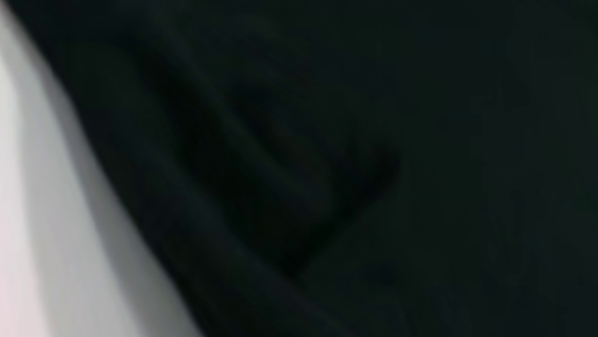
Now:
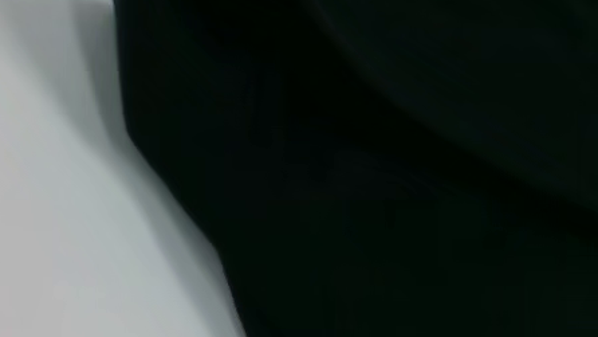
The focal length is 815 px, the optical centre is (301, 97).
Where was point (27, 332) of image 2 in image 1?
out of view
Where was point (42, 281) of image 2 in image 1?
out of view
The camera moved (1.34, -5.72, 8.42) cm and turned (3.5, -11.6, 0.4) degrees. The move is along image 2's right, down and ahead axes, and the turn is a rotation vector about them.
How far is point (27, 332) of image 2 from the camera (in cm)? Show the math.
In image 1: out of view, so can't triangulate
Depth by eye ≈ 19.7 cm
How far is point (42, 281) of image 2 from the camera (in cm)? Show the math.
In image 1: out of view, so can't triangulate
Depth by eye ≈ 20.7 cm
